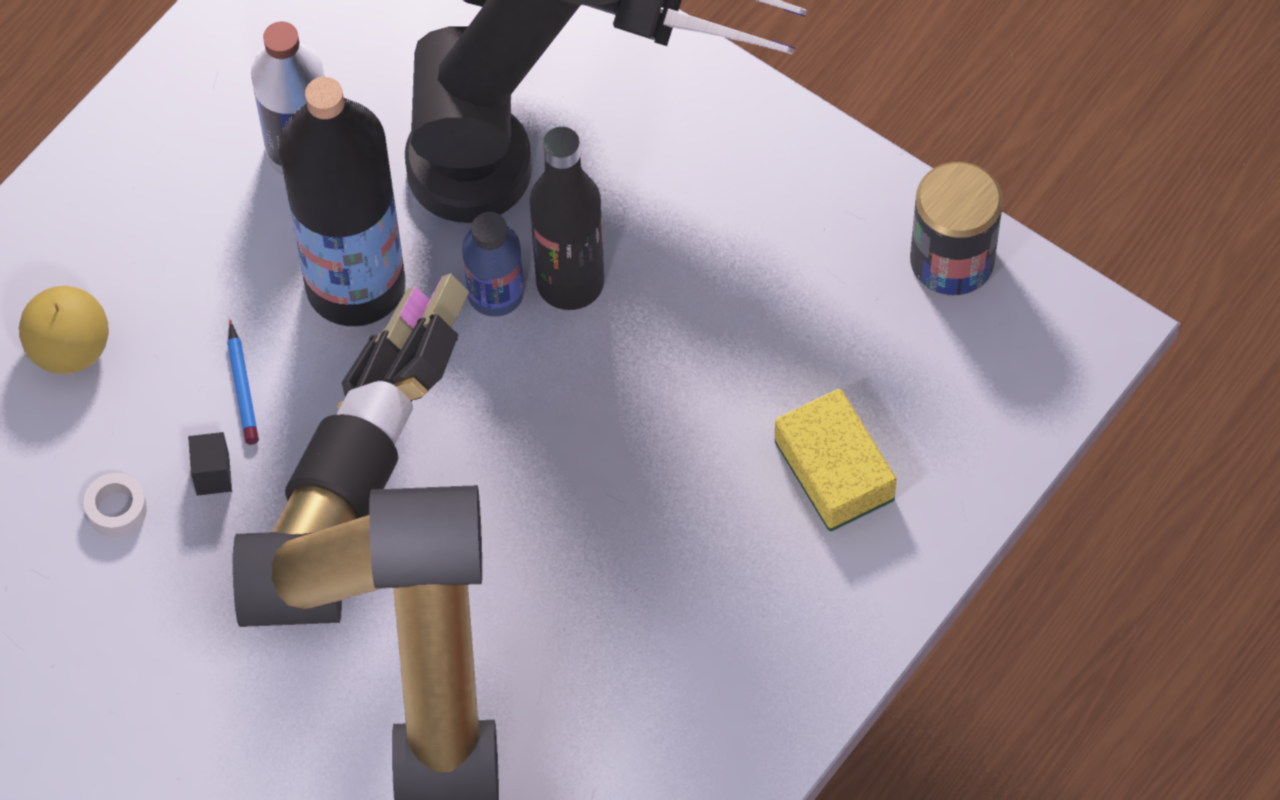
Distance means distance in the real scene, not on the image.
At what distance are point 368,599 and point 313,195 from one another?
34.4cm

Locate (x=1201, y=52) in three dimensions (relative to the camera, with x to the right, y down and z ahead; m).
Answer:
(0.616, -0.381, 4.205)

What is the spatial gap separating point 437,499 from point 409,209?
666mm

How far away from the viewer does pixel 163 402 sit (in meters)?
3.29

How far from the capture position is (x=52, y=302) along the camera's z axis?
325.7cm

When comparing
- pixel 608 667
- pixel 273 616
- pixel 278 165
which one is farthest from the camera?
pixel 278 165

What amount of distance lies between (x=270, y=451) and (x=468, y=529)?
560 millimetres

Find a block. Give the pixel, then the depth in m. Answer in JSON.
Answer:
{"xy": [210, 463], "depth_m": 3.215}

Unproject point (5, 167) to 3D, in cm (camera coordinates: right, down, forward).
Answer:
(-68.8, -25.2, 415.9)

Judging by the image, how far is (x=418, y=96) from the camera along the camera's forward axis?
325.8 cm

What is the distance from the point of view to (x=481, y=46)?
3.17m

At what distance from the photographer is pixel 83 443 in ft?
10.74

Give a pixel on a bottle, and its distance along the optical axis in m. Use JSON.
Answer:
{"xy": [566, 226], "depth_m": 3.200}

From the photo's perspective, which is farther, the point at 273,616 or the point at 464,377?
the point at 464,377

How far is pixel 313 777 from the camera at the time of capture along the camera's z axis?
3129 millimetres

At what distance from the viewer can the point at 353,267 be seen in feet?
10.60

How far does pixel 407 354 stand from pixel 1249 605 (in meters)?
1.19

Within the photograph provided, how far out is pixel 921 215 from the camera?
324.1 cm
